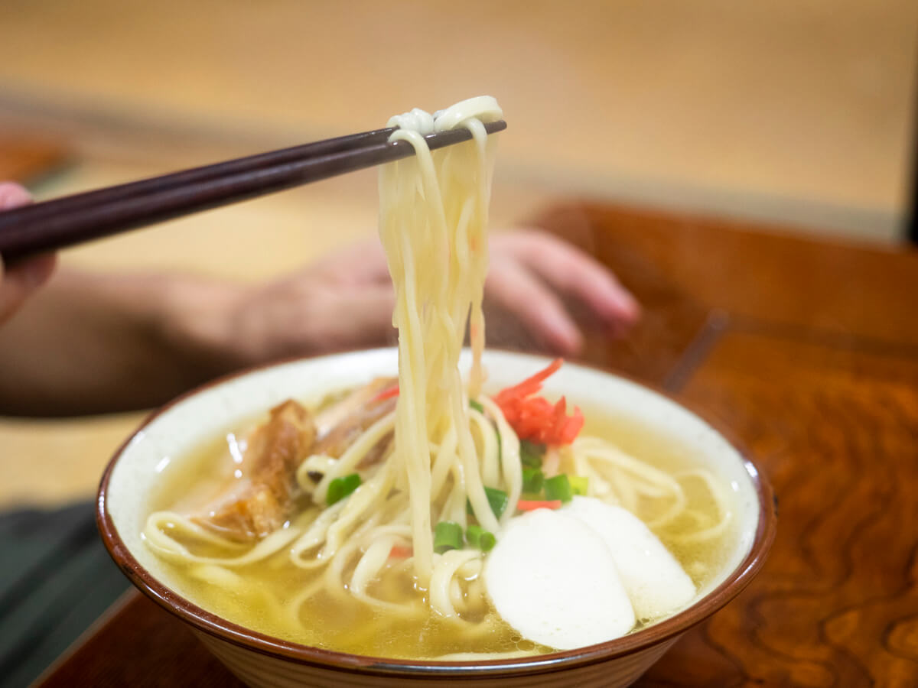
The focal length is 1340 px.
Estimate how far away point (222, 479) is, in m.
0.43
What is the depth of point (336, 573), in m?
0.40
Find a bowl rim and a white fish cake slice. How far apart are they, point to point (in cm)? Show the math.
Bowl rim: pixel (449, 668), depth ≈ 32.4 cm
White fish cake slice: pixel (556, 582), depth ≈ 37.4 cm
Gap across the image ≈ 3.2 cm
Depth gap = 37.4 − 32.4 = 5.0 cm
Total distance = √(gap across the image² + depth gap²) = √(3.2² + 5.0²) = 5.9 cm
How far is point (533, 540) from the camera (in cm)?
38.7
